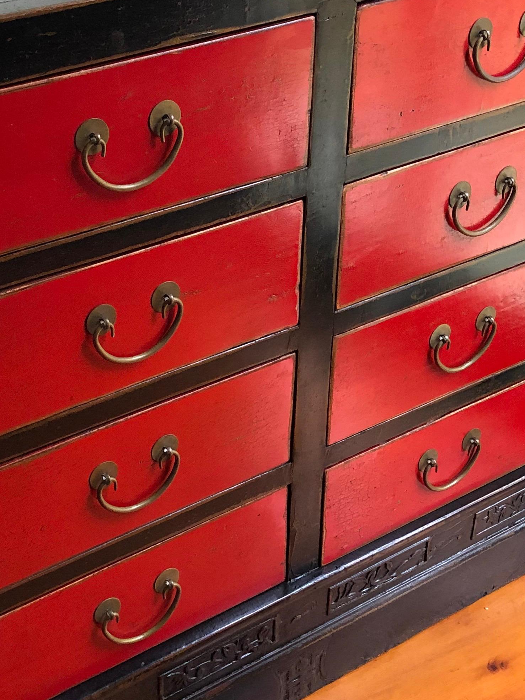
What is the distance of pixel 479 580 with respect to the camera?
147 cm

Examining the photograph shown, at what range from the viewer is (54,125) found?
31.6 inches

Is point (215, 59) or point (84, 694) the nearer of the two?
point (215, 59)

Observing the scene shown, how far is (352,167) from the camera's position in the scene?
102 cm

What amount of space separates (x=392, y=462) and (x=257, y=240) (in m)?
0.39

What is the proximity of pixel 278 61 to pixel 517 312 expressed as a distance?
49 centimetres

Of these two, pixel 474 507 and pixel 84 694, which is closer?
pixel 84 694

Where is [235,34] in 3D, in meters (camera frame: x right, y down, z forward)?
(-0.02, -0.25, 0.88)

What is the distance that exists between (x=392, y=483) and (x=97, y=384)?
0.46m

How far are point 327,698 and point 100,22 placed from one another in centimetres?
88

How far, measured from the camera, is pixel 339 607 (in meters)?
1.31

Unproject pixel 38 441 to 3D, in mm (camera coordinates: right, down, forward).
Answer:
(-191, 78, 936)

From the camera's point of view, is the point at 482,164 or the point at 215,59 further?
the point at 482,164

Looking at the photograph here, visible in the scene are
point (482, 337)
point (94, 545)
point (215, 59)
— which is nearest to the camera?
point (215, 59)

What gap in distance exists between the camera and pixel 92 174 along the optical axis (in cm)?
83

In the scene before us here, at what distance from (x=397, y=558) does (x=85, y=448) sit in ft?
1.68

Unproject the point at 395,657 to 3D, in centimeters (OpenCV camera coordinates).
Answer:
(16, 38, 141)

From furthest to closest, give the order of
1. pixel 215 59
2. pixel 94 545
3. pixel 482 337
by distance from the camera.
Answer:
pixel 482 337, pixel 94 545, pixel 215 59

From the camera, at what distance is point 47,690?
1.08m

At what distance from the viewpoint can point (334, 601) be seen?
130 centimetres

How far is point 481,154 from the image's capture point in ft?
3.66

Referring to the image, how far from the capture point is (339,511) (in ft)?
4.10

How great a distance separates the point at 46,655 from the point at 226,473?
25cm
